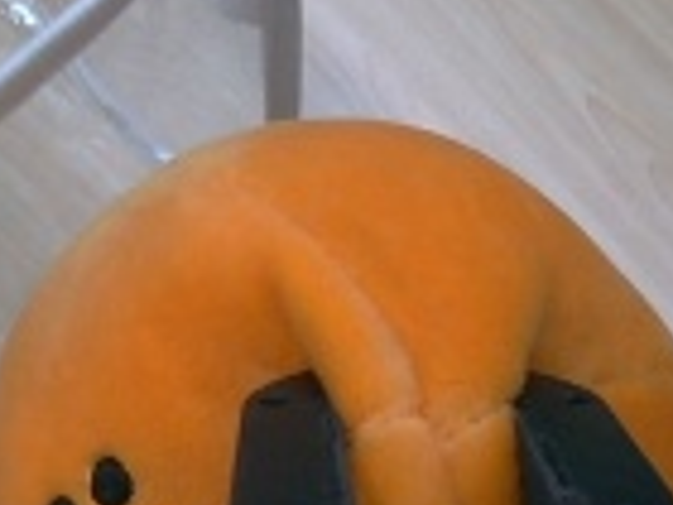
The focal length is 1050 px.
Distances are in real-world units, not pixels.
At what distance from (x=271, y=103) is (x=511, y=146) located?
0.537 feet

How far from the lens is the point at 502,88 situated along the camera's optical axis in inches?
17.57

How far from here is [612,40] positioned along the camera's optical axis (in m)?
0.461

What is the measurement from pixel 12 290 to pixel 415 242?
0.307m

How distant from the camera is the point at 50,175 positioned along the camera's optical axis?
413mm

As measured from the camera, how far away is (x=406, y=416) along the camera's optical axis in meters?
0.090

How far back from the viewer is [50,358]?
0.142 m

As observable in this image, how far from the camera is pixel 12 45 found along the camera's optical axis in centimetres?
44.0

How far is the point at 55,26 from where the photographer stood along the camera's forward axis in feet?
0.617

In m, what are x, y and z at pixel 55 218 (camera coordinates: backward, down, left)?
(-0.405, -0.012, 0.108)

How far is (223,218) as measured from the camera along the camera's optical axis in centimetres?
11.7

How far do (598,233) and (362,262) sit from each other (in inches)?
12.95

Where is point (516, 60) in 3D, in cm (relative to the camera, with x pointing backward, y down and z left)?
(-45.3, -7.9, -7.5)

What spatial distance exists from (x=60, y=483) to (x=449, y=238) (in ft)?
0.208

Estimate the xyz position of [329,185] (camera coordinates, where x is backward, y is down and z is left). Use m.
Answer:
(-0.123, -0.007, 0.001)

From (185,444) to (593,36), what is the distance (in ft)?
1.256

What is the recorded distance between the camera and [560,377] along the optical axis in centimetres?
11.4

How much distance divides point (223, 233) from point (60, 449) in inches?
1.72
